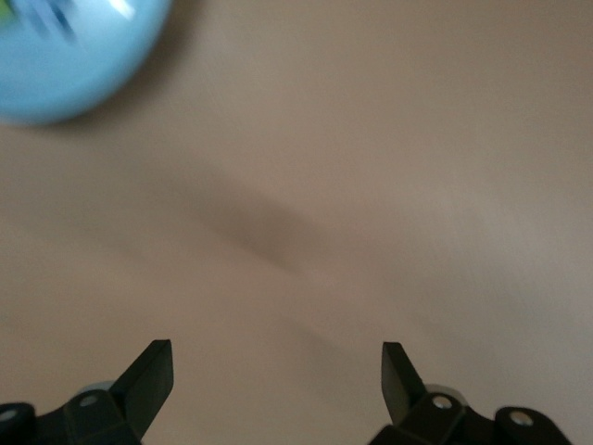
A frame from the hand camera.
Q1. Operator question: how far should I jog the arm left/right and up/down to center on the blue plate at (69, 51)?
1: 5 inches to the right / 6 inches down 2: 5 inches to the left / 6 inches up 3: 5 inches to the left / 6 inches down 4: 5 inches to the right / 6 inches up
A1. 2

